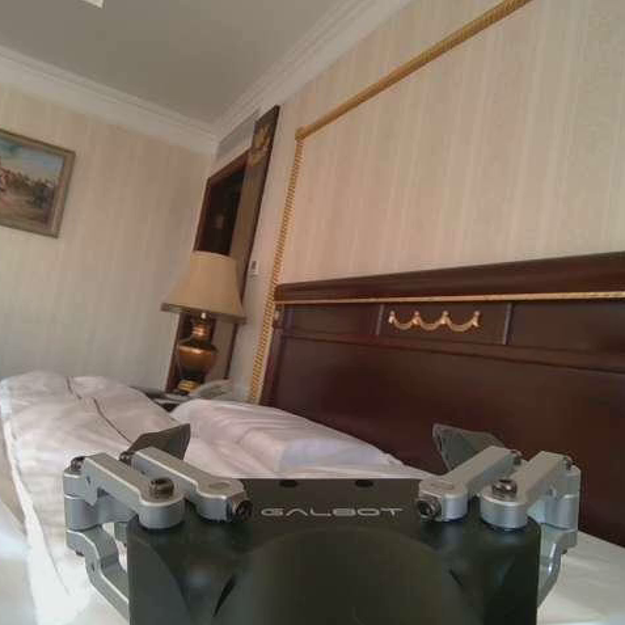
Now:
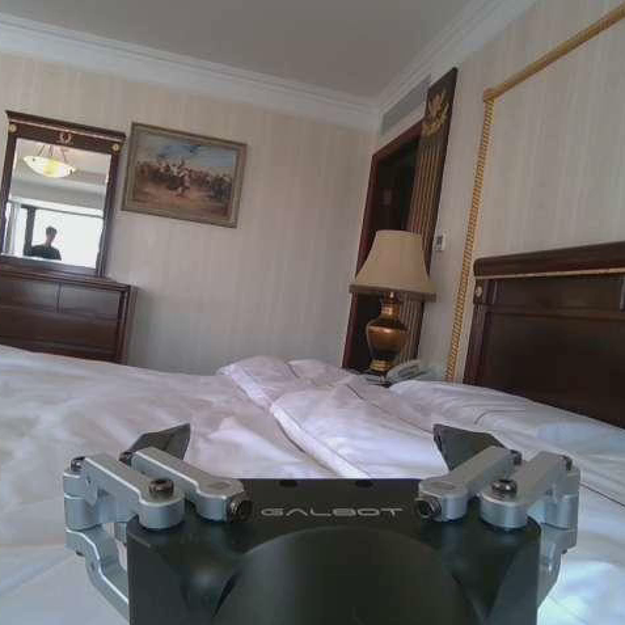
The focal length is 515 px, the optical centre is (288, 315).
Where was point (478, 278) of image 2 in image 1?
[277, 303]
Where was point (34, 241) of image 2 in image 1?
out of view
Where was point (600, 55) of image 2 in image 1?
[379, 111]
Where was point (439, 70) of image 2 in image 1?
[266, 105]
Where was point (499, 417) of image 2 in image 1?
[260, 434]
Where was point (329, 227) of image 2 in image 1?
[159, 245]
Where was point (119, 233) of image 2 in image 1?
out of view
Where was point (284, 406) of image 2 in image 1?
[20, 421]
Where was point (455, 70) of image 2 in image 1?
[277, 107]
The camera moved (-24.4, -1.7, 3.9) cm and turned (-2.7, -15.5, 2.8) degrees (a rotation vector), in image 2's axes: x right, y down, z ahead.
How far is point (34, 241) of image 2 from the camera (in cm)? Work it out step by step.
Match in image 1: out of view, so can't triangulate
Depth by eye ≈ 341.4 cm
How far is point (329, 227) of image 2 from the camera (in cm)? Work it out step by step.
Match in image 1: (159, 245)
Lens distortion: small
Corrected for the turn = (159, 245) rotated by (2.7, 15.5, -2.8) degrees = (297, 225)
Disparity in x = 297 − 329 = -32 px
Pixels from centre = 297 − 288 = 9 px
Depth = (focal length × move right − pixels from centre × move ahead) / disparity = (515 × (-24.4) − 9 × 3.9) / (-32) = (-12566 − 35.1) / (-32) = -12601.1 / (-32) = 393.8 cm
